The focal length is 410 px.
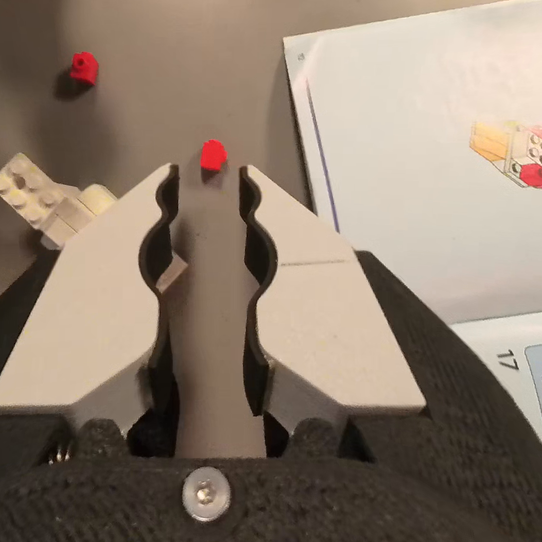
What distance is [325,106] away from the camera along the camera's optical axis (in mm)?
156

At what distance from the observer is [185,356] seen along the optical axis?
172 millimetres

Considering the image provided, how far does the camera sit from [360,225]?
6.19 inches

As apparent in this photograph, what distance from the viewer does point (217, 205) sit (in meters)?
0.166

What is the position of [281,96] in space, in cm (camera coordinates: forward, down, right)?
(16.4, -7.2, 0.4)

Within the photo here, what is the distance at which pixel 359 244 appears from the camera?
15.8 centimetres

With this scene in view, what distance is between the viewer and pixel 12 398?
2.50 inches

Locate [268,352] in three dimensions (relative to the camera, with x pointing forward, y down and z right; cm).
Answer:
(7.6, 1.4, -0.1)

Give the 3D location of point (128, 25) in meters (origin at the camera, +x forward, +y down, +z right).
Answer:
(0.153, -0.102, -0.060)

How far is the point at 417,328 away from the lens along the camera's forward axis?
0.083m

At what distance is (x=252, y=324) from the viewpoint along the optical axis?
0.265 feet

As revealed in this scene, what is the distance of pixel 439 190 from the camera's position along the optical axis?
0.160 meters
